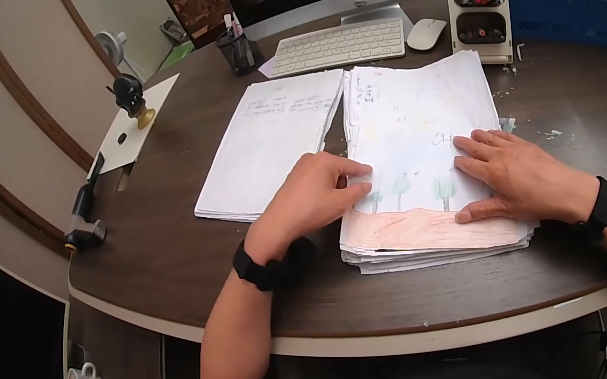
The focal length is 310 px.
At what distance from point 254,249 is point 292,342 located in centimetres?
14.0

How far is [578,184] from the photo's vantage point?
197mm

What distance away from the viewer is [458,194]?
0.321 metres

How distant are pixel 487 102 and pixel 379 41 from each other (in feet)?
0.890

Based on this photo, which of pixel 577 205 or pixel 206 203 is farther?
pixel 206 203

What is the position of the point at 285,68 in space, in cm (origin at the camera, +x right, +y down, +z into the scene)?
(-4.6, -24.3, 59.6)

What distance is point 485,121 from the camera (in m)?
0.338

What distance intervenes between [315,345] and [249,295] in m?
0.107

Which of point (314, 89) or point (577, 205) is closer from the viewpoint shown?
point (577, 205)

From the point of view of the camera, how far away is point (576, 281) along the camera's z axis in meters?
0.225

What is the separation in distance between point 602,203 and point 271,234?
31.6 cm

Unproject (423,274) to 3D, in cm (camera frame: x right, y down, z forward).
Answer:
(12.8, 9.5, 31.0)

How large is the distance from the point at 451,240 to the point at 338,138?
238mm

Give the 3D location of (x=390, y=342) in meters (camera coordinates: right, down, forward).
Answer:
(0.086, 0.170, 0.298)

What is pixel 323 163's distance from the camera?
305 millimetres

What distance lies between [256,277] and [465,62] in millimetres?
402

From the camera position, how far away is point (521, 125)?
34.3 centimetres

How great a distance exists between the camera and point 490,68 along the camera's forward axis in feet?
1.365

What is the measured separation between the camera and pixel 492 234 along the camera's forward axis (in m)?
0.278

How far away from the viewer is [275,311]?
1.180ft
